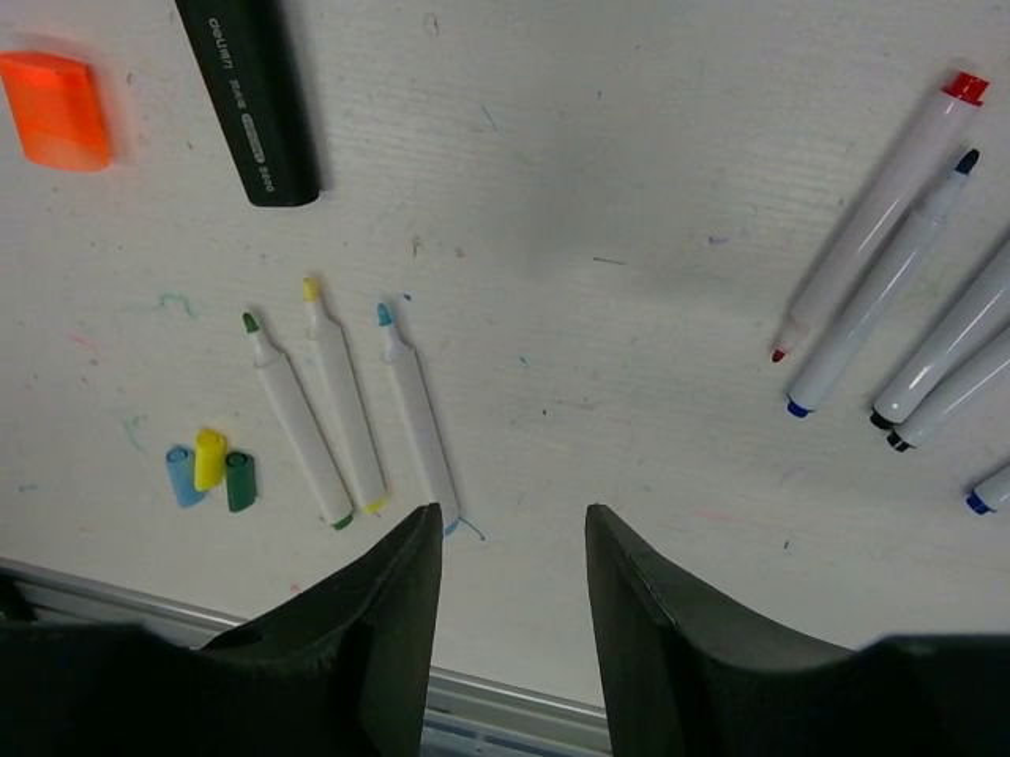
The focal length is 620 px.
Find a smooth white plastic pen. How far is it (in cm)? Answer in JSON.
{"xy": [398, 355], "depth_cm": 22.5}
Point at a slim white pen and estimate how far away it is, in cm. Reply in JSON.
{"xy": [272, 363], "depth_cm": 23.8}
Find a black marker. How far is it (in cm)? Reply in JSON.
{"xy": [237, 35], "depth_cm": 16.1}
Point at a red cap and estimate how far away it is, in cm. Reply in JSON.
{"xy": [966, 87], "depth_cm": 14.3}
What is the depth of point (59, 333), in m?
0.26
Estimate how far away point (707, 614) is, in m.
0.08
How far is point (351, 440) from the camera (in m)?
0.25
